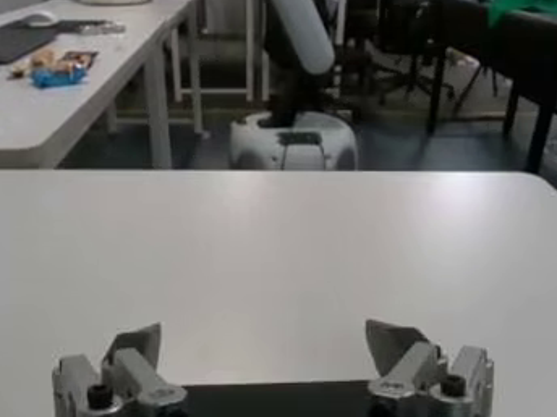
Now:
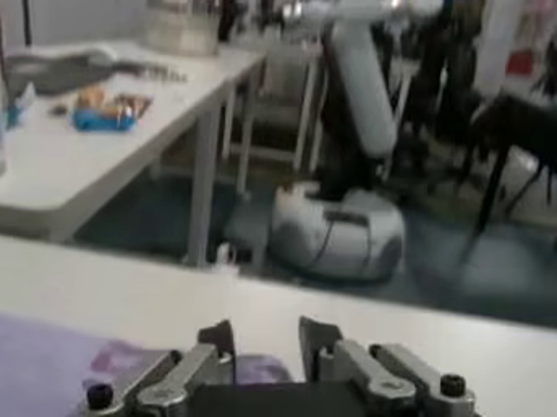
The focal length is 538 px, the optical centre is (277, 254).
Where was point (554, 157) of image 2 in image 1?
[485, 49]
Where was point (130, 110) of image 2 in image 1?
[79, 64]
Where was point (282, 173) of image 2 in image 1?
[236, 108]
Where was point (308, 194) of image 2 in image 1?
[261, 122]
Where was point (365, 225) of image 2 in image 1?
[317, 142]
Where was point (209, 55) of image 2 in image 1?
[144, 2]
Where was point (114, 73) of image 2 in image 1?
[57, 33]
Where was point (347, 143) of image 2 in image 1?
[290, 67]
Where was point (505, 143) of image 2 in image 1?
[444, 43]
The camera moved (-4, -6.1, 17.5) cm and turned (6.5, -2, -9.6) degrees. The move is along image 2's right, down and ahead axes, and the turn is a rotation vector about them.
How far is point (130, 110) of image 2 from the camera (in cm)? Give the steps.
In image 1: (79, 64)
Lens distortion: small
Without the rotation = (79, 64) rotated by (-6.5, 2, 9.6) degrees = (134, 105)
Shift in y = 105 - 110 = -5 px, too small to triangulate
Estimated depth ≈ 88.3 cm
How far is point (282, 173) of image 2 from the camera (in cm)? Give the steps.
In image 1: (236, 108)
Lens distortion: small
Without the rotation = (236, 108) rotated by (-6.5, 2, 9.6) degrees = (275, 169)
Shift in x = 275 - 282 = -7 px, too small to triangulate
Estimated depth ≈ 348.0 cm
